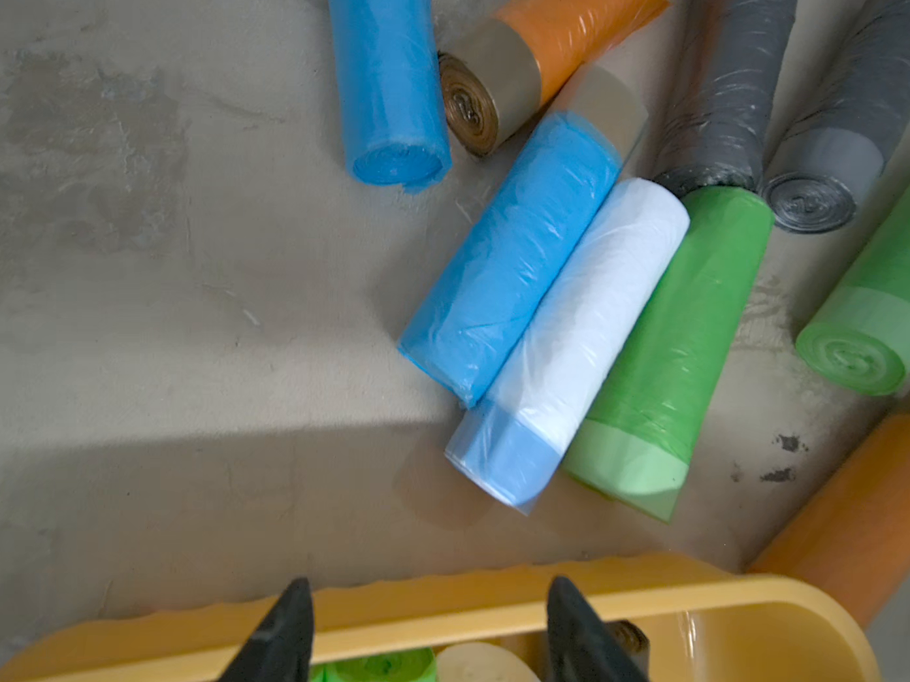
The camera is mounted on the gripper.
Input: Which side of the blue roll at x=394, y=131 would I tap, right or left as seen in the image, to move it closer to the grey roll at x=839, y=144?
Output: left
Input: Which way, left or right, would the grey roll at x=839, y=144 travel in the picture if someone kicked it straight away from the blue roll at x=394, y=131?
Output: right
